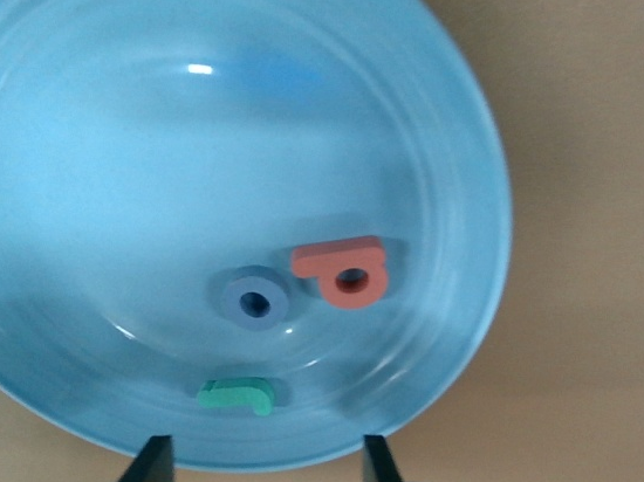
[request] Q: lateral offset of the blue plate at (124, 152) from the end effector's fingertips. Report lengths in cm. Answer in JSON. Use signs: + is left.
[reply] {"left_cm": 4.4}
